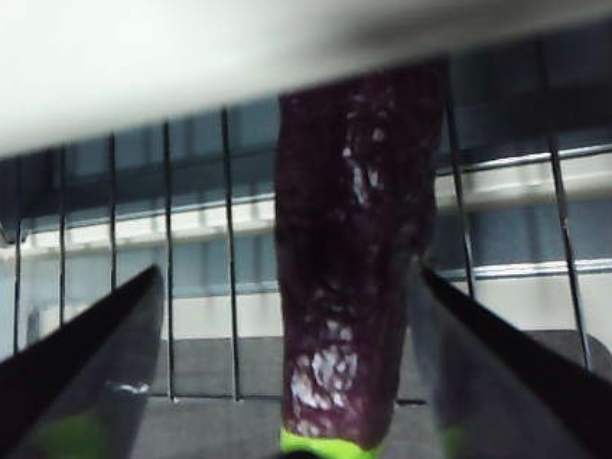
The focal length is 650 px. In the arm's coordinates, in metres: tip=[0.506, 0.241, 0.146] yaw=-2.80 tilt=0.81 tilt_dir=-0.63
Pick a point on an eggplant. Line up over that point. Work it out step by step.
Eggplant: at (351, 247)
Where the gripper would land: (307, 284)
Error right in the picture ≈ 0.011 m
Error up in the picture ≈ 0.007 m
Picture right, in the arm's axes = (cos(yaw), sin(yaw)) = (cos(-2.80), sin(-2.80)) = (-0.942, -0.335)
Picture up, in the arm's axes = (-sin(yaw), cos(yaw)) = (0.335, -0.942)
Move = error right × picture right + error up × picture up = 0.011 × (-0.942, -0.335) + 0.007 × (0.335, -0.942) = (-0.008, -0.010) m
New position = tip + move = (0.506, 0.241) + (-0.008, -0.010) = (0.498, 0.231) m
Distance to move = √((-0.008)² + (-0.010)²) = 0.013 m
Lined up before the move (within 0.02 m)? 0.013 < 0.02, so yes
